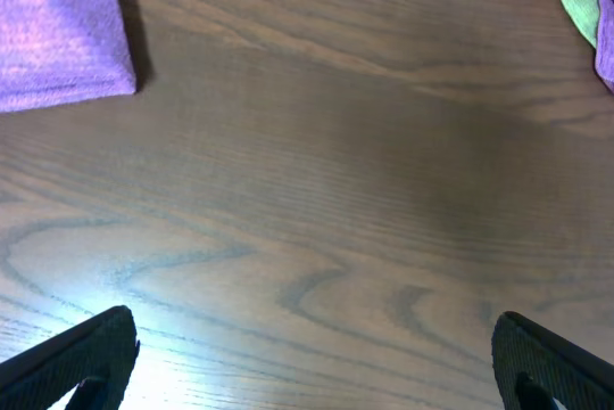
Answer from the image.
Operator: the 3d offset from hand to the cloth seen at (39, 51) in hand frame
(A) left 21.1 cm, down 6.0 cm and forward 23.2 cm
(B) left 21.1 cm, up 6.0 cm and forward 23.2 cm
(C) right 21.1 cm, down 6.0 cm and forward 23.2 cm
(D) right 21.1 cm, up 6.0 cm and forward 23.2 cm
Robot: B
